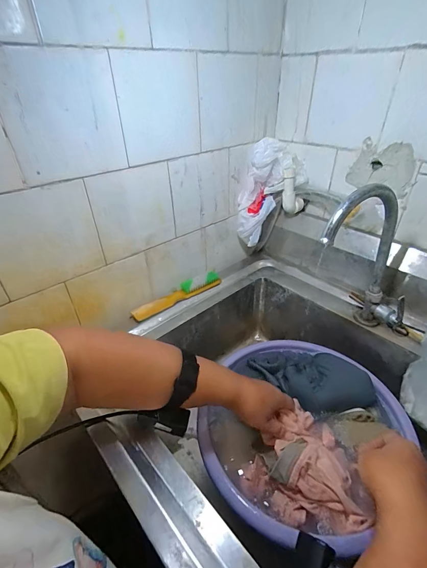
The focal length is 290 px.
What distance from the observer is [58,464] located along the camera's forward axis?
0.553 m

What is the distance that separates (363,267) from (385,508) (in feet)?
1.404

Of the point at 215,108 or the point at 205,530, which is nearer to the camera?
the point at 205,530

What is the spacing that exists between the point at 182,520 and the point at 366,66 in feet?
2.328

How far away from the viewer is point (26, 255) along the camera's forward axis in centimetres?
42.2

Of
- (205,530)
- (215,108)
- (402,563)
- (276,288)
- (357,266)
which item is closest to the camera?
(402,563)

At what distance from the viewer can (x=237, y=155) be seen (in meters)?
0.612

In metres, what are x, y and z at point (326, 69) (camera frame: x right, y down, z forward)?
(0.209, -0.399, 0.537)

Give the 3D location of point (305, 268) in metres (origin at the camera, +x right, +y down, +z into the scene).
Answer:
(0.221, -0.038, 0.699)

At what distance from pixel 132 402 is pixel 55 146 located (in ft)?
1.165

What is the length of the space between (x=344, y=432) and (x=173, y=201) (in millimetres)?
497

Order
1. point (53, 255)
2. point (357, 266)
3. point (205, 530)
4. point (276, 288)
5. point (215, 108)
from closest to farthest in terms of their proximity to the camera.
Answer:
point (205, 530) < point (53, 255) < point (215, 108) < point (357, 266) < point (276, 288)

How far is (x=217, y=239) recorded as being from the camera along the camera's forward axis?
68.3 centimetres

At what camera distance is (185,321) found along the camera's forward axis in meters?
0.578

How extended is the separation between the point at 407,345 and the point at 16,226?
25.84 inches

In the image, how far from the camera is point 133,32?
39.1 cm

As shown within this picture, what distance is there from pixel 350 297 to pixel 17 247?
23.95 inches

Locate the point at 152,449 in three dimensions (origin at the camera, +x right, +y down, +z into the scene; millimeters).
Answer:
(-79, 215, 376)

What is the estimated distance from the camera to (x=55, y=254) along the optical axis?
44.7 cm

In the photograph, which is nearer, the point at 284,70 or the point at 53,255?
the point at 53,255

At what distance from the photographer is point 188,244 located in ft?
2.056

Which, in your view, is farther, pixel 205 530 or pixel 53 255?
pixel 53 255

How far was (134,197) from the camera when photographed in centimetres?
50.5
